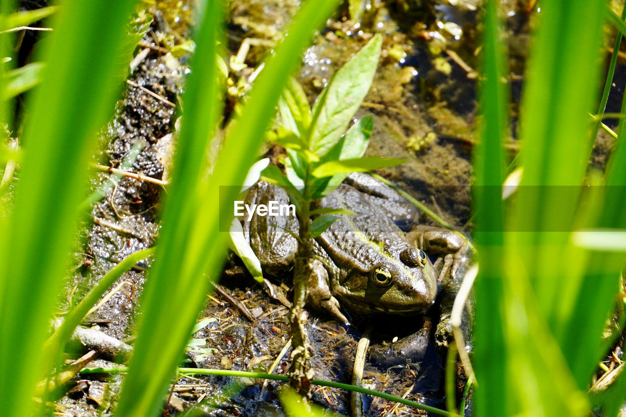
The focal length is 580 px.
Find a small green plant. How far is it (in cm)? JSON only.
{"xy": [321, 170], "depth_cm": 19.6}
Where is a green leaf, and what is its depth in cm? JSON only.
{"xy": [343, 98], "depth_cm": 19.6}
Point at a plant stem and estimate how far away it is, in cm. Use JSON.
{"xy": [297, 308], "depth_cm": 20.8}
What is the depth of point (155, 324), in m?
0.139
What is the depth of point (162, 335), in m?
0.139
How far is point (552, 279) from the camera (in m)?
0.136
